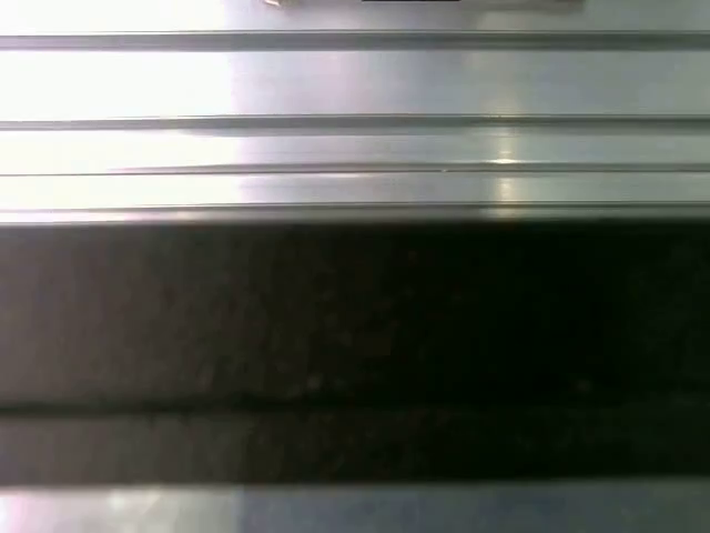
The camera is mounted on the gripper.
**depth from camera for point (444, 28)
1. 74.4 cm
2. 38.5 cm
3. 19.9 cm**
3. 19.9 cm

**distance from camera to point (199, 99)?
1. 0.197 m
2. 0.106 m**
1. 0.197 m

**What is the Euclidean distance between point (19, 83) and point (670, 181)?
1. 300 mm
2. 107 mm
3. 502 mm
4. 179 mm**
1. 300 mm

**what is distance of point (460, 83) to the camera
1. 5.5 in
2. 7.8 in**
2. 7.8 in

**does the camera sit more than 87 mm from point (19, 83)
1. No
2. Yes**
2. Yes

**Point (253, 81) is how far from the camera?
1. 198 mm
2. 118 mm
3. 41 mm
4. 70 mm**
1. 198 mm

